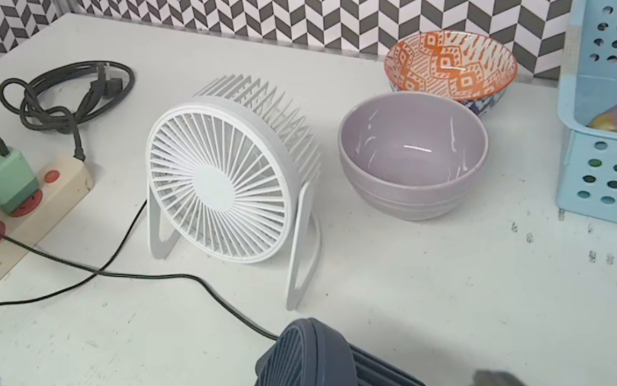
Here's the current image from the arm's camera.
Query: Okay, point <176, 156> versus point <172, 270>: which one's closer to the camera? Use a full sentence.
Result: Comparing point <176, 156> with point <172, 270>, the nearer to the camera is point <176, 156>.
Query: Is the camera closer to point <288, 170> than to point <149, 316>? Write 1 for yes and 0 for no.
Result: 1
Query: Say the depth of point <444, 153>. Use inches. Roughly is fine. Use a full sentence.
Result: The camera depth at point <444, 153> is 18 in.
Query: How far is it from point <172, 270> over to point <220, 6>? Use inches. Roughly is fine. Use a full sentence.
Result: Point <172, 270> and point <220, 6> sit about 16 in from each other.
Query: Need depth of point <220, 6> from the camera. Use inches. Roughly is fine. Use a full sentence.
Result: The range from the camera to point <220, 6> is 26 in.
Query: distance camera point <582, 237>
Use inches. Roughly is fine. Use a full sentence.
Result: Point <582, 237> is at a depth of 16 in.
